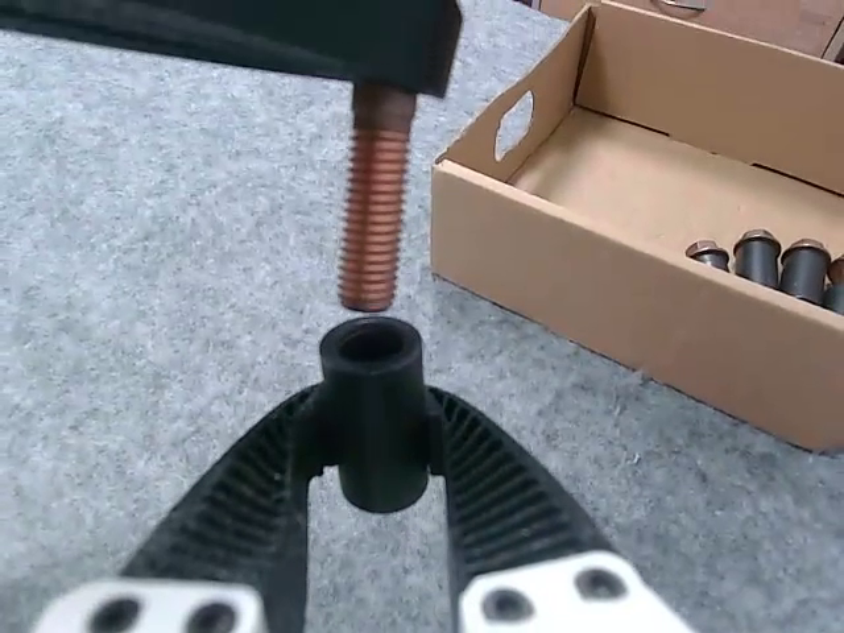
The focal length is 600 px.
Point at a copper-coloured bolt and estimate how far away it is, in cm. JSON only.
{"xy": [385, 111], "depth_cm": 9.2}
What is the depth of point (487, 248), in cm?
25.6
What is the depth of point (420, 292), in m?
0.283
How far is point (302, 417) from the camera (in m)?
0.114
